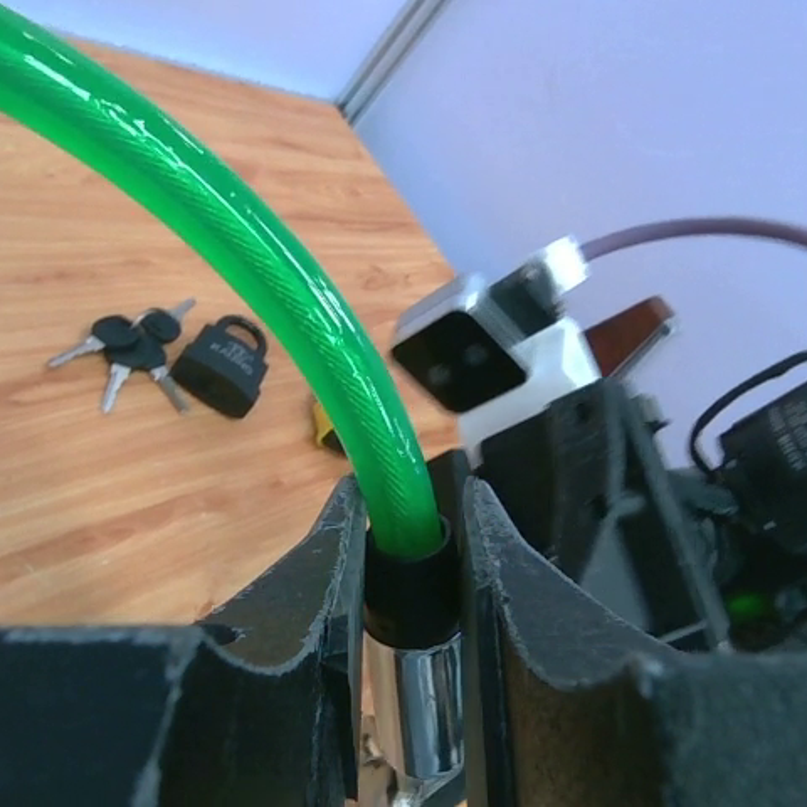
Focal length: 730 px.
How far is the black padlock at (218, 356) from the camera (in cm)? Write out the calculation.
Physical size ≈ 5.1 cm
Opposite edges: (193, 340), (259, 384)
Size in the image = √((259 - 193)² + (384 - 340)²) = 79 px
Depth = focal length · physical size / size in the image = 730 · 5.1 / 79 = 47.1 cm
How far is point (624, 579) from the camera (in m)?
0.207
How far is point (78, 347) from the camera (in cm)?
43.7
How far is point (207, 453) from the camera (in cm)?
46.2
